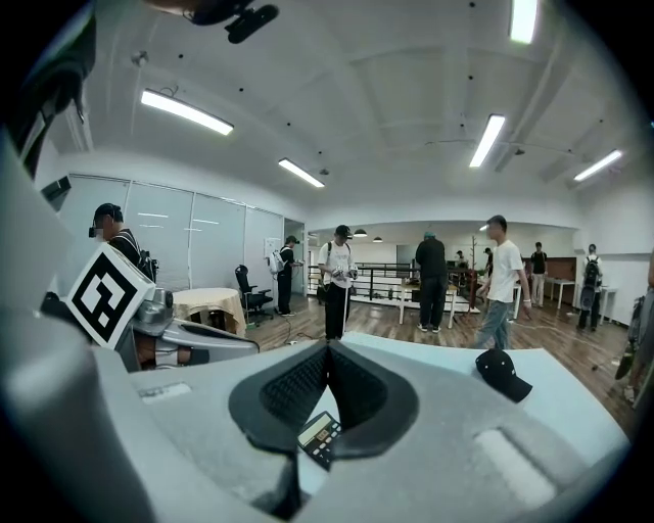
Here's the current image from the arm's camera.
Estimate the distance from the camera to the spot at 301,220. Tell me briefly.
Maybe 4.51 meters.
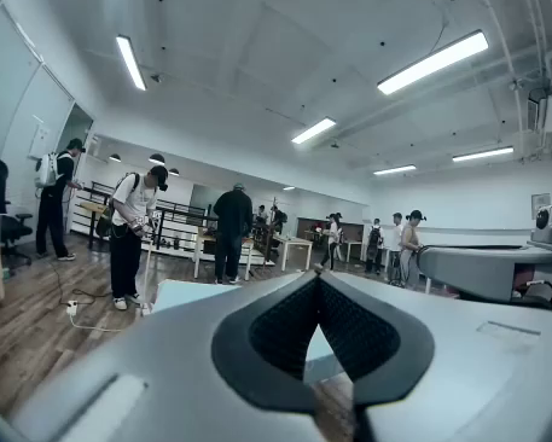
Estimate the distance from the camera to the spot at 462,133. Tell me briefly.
Maybe 2.22 meters.
